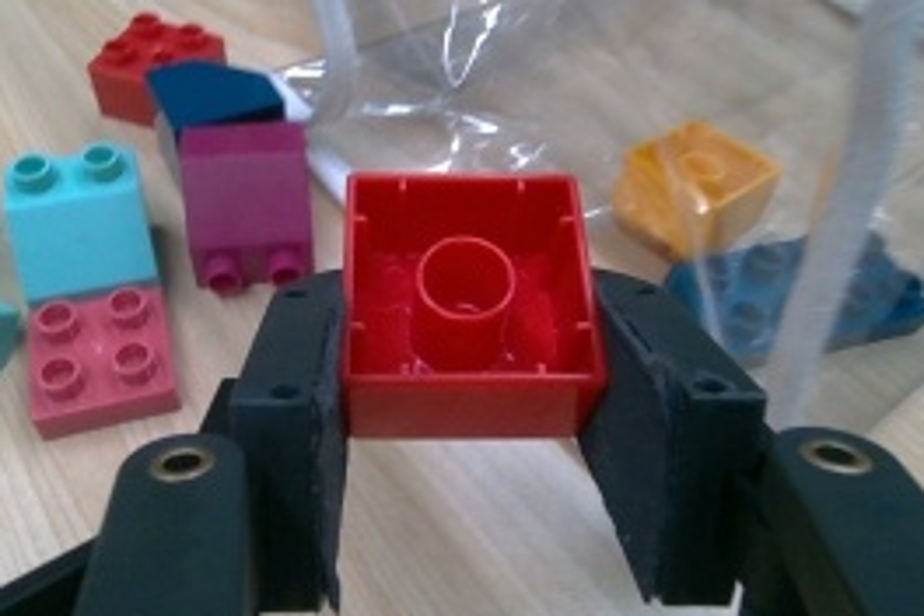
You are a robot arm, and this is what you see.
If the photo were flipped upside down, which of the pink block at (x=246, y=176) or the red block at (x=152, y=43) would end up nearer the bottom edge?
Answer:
the red block
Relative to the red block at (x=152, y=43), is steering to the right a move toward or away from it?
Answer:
away from
